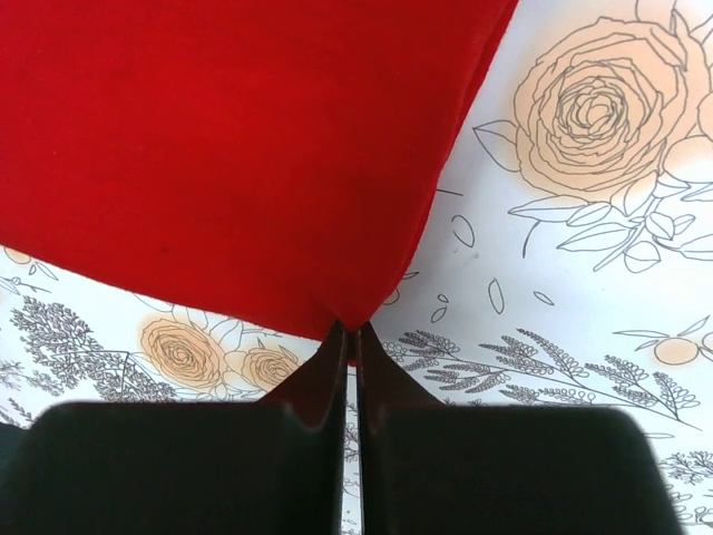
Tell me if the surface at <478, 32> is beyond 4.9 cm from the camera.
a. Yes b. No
a.
